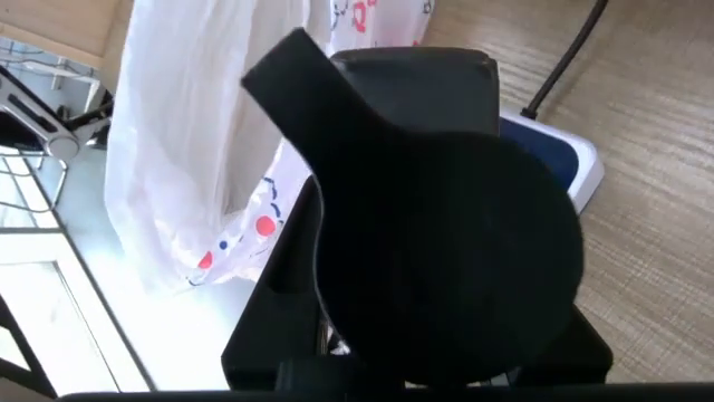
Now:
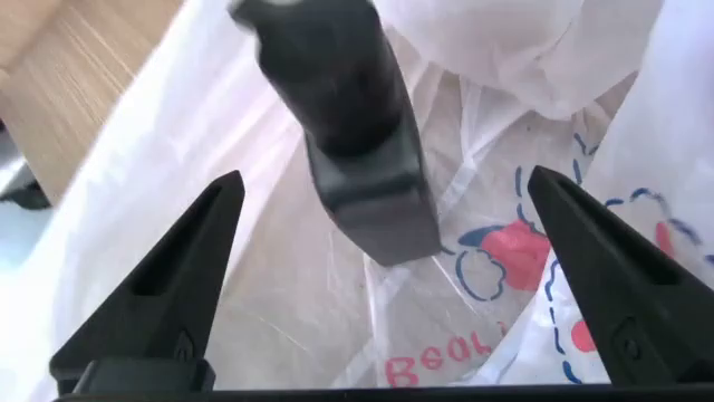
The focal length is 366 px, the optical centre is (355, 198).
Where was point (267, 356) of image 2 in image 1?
[258, 150]
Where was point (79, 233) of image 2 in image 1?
[141, 81]
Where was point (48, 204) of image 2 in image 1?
hidden
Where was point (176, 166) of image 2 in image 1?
[178, 42]
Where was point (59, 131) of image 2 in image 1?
hidden
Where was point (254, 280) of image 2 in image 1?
[247, 114]
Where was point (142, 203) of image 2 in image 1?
[167, 66]
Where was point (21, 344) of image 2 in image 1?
[133, 147]
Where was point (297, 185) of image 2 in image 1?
[258, 51]
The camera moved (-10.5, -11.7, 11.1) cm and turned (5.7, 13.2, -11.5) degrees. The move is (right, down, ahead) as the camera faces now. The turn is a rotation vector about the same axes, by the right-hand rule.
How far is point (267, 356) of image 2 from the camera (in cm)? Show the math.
In image 1: (258, 150)
Lens distortion: small
With the camera's turn undone = (258, 150) rotated by (-5.7, -13.2, 11.5) degrees = (172, 155)
Shift in y = 155 − 356 = -201 px
Pixels from centre = 155 − 198 = -43 px
Depth = (focal length × move down − pixels from centre × move ahead) ÷ shift = (366 × (-11.7) − (-43) × 11.1) ÷ (-201) = (-4282.2 − (-477.3)) ÷ (-201) = -3804.9 ÷ (-201) = 18.9 cm
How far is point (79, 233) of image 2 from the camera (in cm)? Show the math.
In image 1: (141, 81)
Lens distortion: small
With the camera's turn undone = (141, 81) rotated by (-5.7, -13.2, 11.5) degrees = (50, 49)
Shift in y = 49 − 233 = -184 px
Pixels from centre = 49 − 198 = -149 px
Depth = (focal length × move down − pixels from centre × move ahead) ÷ shift = (366 × (-11.7) − (-149) × 11.1) ÷ (-184) = (-4282.2 − (-1653.9)) ÷ (-184) = -2628.3 ÷ (-184) = 14.3 cm
